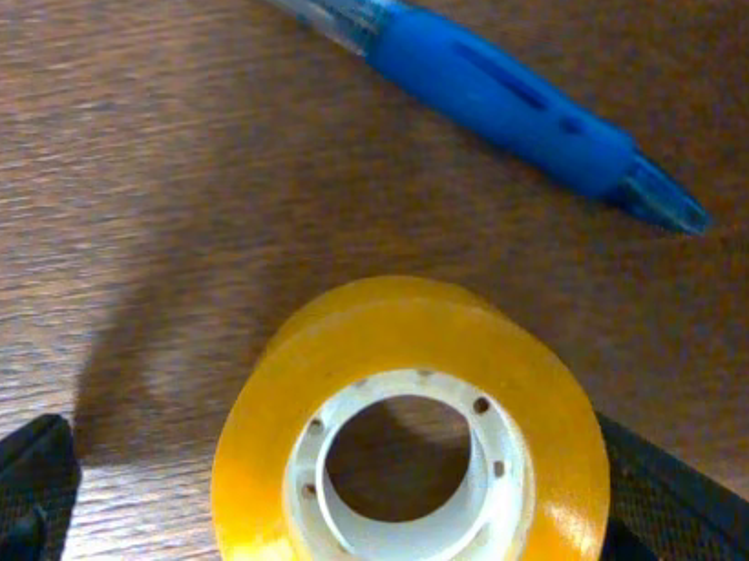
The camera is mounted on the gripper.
Where do I need to move, side to side and up and down, to be pointing at the tape roll at 391,338? (in cm) Just the number. Count right and down as positive.
(0.9, -2.9)
How far is the tape roll at 391,338 from me, looking through this camera? (in cm) Just the number.
7.2
